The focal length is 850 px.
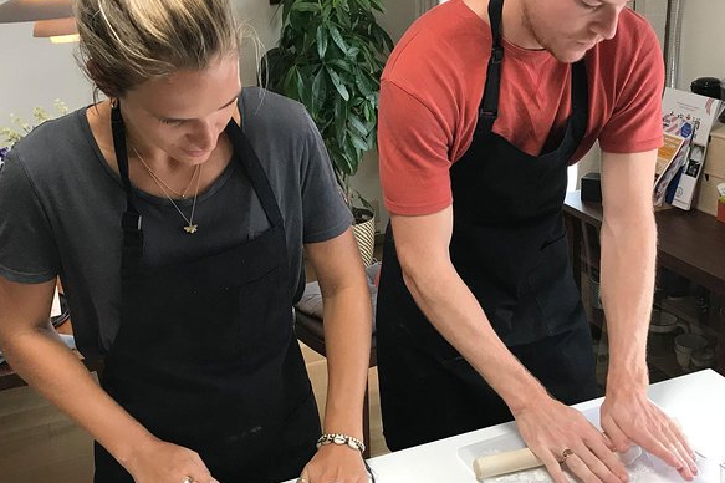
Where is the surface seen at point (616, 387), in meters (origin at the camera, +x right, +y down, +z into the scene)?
(0.39, 0.22, 1.28)

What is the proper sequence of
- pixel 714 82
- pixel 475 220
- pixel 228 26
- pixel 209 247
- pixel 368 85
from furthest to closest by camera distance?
1. pixel 368 85
2. pixel 714 82
3. pixel 475 220
4. pixel 209 247
5. pixel 228 26

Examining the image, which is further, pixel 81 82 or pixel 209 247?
pixel 81 82

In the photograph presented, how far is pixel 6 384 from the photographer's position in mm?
1934

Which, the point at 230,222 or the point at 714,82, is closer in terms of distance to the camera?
the point at 230,222

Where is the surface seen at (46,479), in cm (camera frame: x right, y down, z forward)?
(-101, 76, 272)

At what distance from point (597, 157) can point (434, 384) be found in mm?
1630

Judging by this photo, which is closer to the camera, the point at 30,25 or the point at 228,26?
the point at 228,26

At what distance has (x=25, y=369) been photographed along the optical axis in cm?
118

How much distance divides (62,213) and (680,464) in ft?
2.92

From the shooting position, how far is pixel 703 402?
131cm

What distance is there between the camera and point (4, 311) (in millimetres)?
1162

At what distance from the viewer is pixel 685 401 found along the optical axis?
1.32m

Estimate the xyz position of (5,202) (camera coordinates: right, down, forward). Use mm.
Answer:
(-463, -51, 1107)

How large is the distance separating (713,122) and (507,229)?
1.16m

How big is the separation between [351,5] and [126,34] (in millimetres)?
3038

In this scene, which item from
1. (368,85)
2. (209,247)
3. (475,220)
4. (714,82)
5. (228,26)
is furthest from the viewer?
(368,85)

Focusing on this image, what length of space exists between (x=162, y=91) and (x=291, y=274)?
401mm

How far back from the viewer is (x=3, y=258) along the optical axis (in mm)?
1115

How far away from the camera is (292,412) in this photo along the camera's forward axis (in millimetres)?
1353

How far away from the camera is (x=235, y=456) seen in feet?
4.30

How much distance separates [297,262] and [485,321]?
0.31 m

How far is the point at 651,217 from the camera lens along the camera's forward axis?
1478 millimetres
